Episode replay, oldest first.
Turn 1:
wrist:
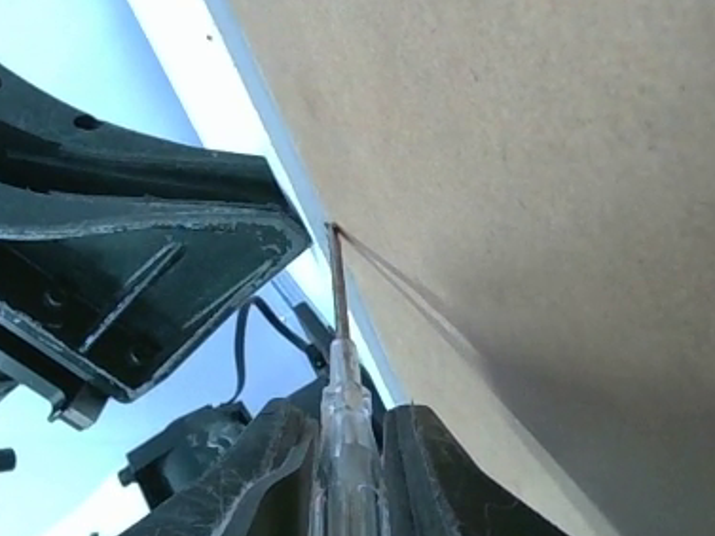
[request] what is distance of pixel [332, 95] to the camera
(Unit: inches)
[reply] 6.1 inches
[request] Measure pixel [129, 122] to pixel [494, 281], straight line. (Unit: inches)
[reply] 24.4 inches
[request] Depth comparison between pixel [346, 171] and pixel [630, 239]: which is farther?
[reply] pixel [346, 171]
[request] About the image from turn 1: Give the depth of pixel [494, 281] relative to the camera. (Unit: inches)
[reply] 4.9 inches
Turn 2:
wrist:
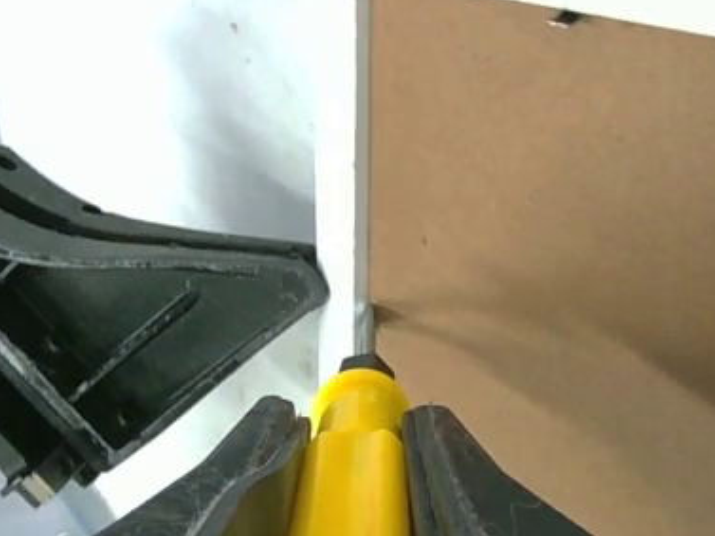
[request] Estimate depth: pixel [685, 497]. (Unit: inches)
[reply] 5.9 inches
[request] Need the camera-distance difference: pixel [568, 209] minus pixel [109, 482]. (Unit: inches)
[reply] -18.2 inches
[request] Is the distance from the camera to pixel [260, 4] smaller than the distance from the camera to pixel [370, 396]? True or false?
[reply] false
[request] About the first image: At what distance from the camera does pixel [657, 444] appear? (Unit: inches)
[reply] 3.8 inches
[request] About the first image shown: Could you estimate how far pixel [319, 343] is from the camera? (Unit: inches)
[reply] 23.3 inches
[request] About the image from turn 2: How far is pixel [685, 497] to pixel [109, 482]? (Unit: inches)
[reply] 21.7 inches
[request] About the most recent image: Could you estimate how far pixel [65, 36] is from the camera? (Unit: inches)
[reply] 16.3 inches
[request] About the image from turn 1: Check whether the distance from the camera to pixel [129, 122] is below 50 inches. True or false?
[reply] true
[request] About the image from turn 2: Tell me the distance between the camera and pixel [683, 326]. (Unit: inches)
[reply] 5.6 inches
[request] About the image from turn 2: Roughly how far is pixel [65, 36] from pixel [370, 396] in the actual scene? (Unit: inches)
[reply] 13.5 inches
